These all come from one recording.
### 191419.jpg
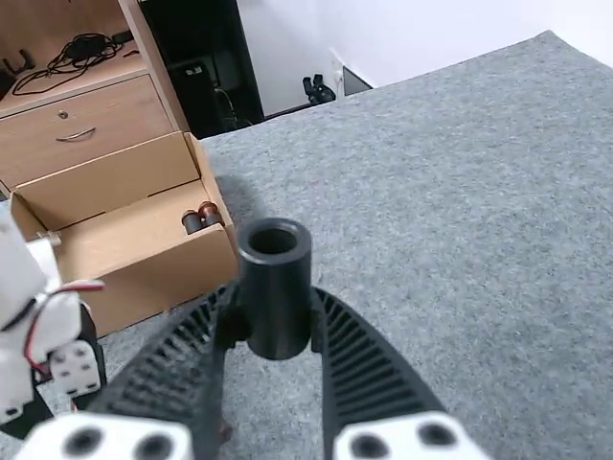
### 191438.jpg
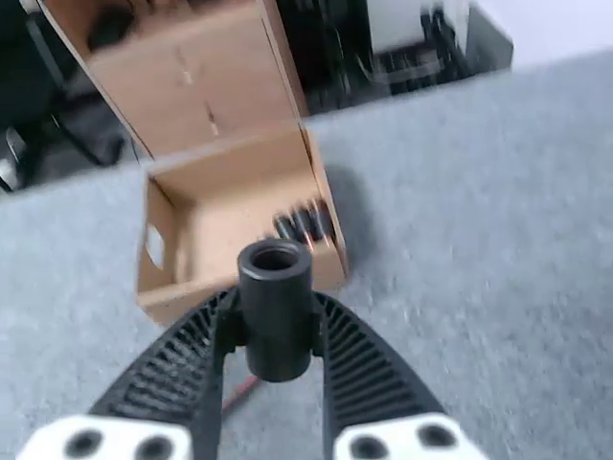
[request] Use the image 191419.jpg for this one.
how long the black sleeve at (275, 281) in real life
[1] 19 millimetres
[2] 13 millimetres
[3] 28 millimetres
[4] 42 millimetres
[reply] 4
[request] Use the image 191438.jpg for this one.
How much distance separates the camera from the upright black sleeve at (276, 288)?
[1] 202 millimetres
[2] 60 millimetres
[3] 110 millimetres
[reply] 3
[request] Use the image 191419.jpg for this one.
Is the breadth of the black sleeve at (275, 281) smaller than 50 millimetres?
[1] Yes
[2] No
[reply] 1
